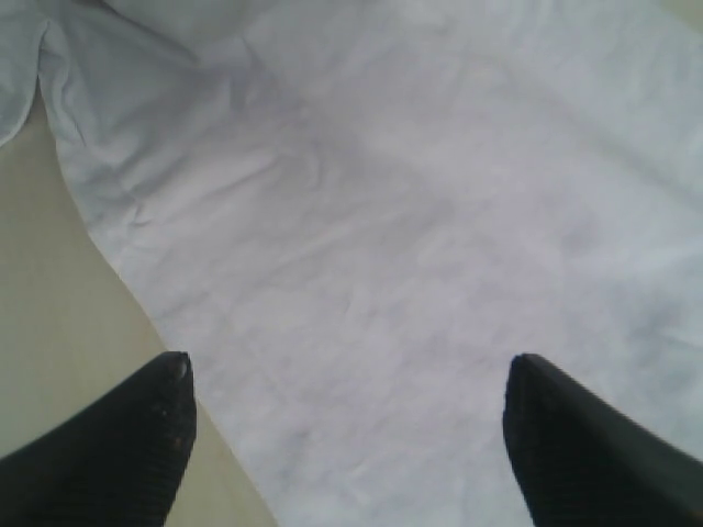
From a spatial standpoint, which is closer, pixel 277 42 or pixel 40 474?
pixel 40 474

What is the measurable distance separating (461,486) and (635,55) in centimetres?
18.2

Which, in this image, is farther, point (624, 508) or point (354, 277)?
point (354, 277)

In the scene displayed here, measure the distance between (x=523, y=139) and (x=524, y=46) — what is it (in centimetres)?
4.3

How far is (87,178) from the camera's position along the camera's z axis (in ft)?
0.844

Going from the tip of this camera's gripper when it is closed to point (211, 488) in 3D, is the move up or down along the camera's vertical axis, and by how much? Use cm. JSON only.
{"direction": "down", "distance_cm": 6.1}

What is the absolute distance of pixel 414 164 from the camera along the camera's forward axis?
22.8 cm

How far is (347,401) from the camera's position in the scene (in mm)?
211

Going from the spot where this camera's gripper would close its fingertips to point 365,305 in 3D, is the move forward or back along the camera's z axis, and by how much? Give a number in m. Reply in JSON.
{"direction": "forward", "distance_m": 0.098}

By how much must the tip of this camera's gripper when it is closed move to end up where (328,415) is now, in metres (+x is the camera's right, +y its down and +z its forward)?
(-0.010, 0.034, 0.092)

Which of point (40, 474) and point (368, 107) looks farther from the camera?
point (368, 107)

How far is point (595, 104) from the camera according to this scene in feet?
0.718

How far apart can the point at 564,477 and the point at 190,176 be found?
0.201m

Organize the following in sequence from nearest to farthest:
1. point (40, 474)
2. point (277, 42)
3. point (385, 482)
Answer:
1. point (40, 474)
2. point (385, 482)
3. point (277, 42)

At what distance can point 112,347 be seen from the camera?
233mm

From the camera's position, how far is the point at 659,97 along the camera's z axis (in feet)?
0.705

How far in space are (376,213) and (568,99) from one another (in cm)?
9.1

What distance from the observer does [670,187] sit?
8.16 inches

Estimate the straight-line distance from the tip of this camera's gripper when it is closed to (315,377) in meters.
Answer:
0.098

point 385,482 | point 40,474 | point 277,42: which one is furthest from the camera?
point 277,42

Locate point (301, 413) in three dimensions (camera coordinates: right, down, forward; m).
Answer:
(-0.019, 0.067, 0.214)

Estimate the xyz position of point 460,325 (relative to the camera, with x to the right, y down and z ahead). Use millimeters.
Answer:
(43, 32, 211)

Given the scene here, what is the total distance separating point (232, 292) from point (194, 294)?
0.017 m

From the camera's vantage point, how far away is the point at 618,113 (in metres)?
0.216

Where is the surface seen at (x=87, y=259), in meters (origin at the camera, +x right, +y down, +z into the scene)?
(-0.119, 0.007, 0.247)

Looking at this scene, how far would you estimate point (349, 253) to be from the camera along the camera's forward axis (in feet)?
0.737

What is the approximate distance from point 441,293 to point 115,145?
167mm
